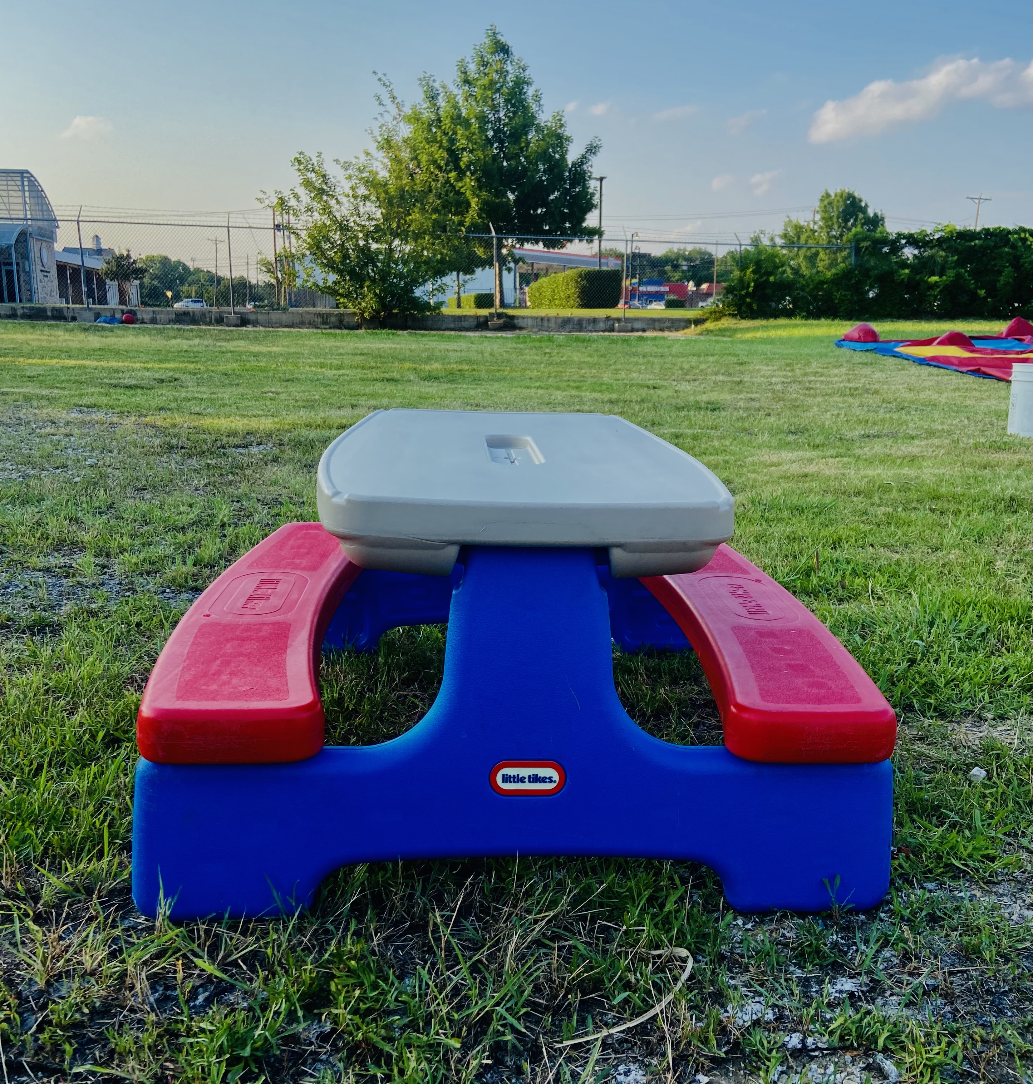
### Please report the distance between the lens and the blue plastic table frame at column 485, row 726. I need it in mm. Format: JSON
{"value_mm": 1753}

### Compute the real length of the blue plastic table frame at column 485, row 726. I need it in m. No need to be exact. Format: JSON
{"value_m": 0.95}

